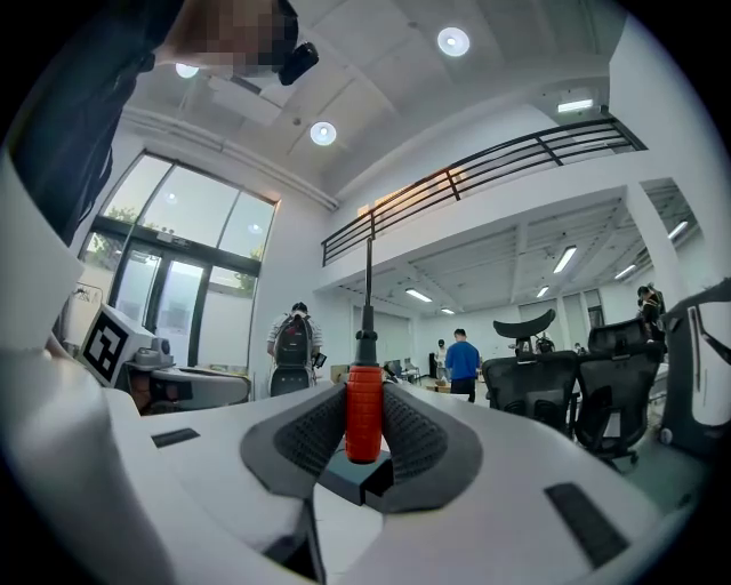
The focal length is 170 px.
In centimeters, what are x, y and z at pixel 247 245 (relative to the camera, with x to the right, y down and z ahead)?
(-233.5, -98.6, 293.6)

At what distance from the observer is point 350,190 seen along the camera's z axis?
3793 millimetres

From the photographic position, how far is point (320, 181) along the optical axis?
4168mm

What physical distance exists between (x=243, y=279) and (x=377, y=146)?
396.3 centimetres

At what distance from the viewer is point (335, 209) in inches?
165.19

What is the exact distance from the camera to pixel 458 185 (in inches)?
80.65

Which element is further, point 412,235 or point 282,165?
point 282,165

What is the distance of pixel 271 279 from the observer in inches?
118.96

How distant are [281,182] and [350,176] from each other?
64.64 inches

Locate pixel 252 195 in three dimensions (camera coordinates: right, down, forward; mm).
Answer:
(-2491, -2191, 3097)

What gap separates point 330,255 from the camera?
386.0 cm

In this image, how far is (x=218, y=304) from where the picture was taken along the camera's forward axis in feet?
7.96

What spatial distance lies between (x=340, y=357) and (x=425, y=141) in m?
4.94

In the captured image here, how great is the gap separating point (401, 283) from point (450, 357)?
209.0 cm

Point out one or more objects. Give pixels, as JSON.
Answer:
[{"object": "screwdriver", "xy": [363, 414]}]

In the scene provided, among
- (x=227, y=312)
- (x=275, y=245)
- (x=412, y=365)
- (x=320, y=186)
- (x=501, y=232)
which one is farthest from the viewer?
(x=412, y=365)

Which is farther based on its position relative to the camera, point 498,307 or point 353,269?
point 498,307

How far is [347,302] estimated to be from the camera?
431.7cm
